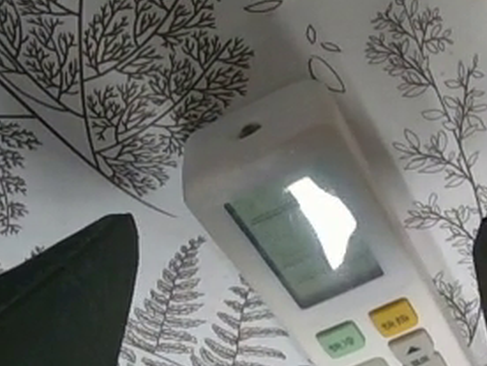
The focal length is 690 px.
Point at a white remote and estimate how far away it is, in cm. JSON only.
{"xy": [279, 186], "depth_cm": 14.0}
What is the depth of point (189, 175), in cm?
14.1
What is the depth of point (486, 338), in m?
0.208
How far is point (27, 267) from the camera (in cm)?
11.1
